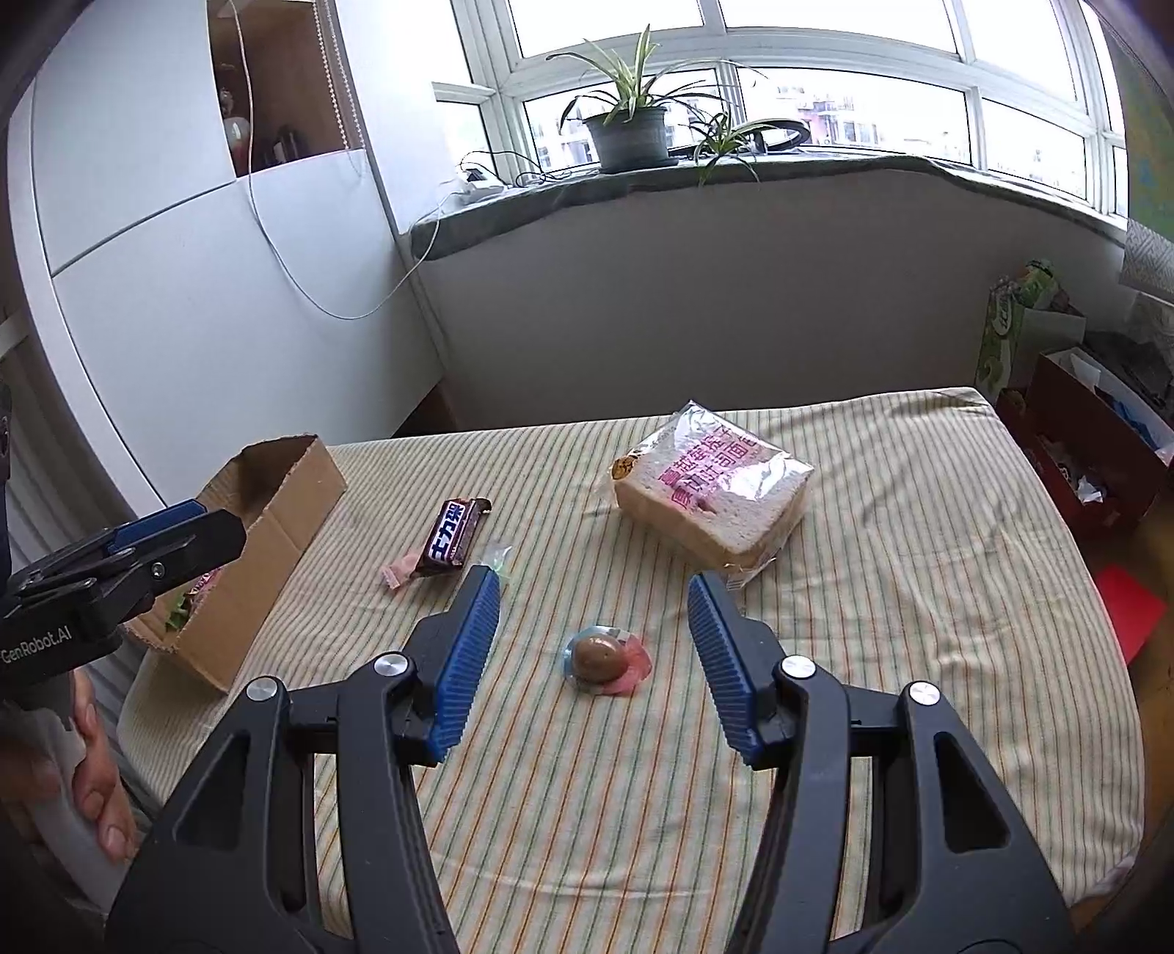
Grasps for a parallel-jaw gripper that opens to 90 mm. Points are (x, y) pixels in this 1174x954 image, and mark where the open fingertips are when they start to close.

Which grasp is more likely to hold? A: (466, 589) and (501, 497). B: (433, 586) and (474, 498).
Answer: B

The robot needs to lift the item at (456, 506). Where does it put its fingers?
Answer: [[422, 528], [496, 552]]

